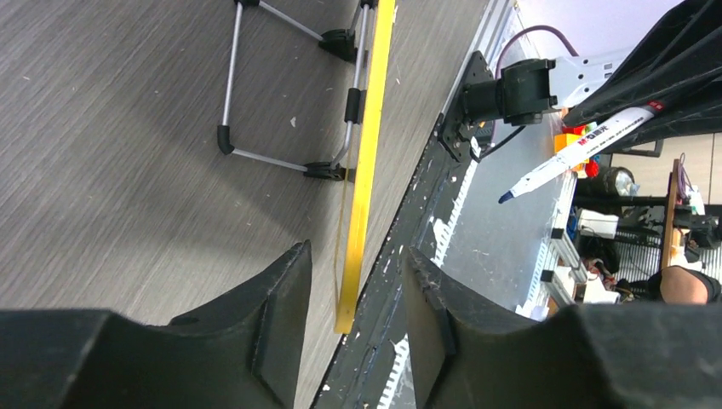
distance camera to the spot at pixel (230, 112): 13.3 inches.
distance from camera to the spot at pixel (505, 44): 28.1 inches.
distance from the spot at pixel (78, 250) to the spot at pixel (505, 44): 29.5 inches.
